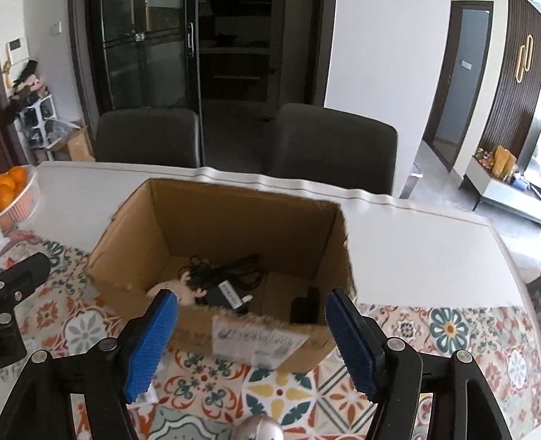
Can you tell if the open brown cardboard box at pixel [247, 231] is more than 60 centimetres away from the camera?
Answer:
no
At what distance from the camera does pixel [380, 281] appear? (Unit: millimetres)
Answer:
390 millimetres.
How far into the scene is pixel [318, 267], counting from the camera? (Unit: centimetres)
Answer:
Around 34.5 centimetres.
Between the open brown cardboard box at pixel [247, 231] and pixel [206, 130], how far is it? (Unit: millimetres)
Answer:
I'd say 2391 millimetres.
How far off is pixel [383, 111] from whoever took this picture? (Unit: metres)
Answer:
About 1.203 metres from the camera.
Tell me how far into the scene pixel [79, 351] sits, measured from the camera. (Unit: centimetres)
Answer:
24.9 centimetres from the camera.
